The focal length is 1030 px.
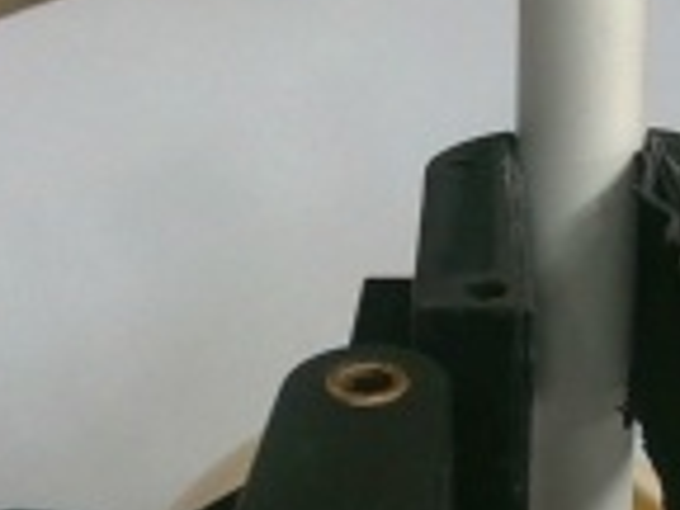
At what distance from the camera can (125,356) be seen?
0.267 metres

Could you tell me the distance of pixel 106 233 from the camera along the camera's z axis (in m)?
0.292

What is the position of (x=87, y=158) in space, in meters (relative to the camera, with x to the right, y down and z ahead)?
(-0.072, -0.029, 0.308)

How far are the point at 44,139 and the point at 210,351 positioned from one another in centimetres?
8.6

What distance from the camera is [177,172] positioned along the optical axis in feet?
1.029

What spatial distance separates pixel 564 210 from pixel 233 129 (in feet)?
0.828

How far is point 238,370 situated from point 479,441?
0.203 meters

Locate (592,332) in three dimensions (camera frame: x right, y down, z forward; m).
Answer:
(0.022, 0.007, 0.089)

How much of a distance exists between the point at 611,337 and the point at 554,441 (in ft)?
0.035

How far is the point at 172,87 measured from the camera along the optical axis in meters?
0.337

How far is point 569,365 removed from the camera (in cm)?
9.0

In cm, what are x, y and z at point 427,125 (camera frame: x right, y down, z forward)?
(3.2, -4.6, 35.9)

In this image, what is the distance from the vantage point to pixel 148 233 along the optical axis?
0.970 feet

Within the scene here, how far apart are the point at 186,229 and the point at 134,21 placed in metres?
0.095

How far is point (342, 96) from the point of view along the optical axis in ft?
1.167

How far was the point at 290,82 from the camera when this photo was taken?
354mm

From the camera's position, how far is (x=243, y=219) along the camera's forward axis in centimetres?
30.7
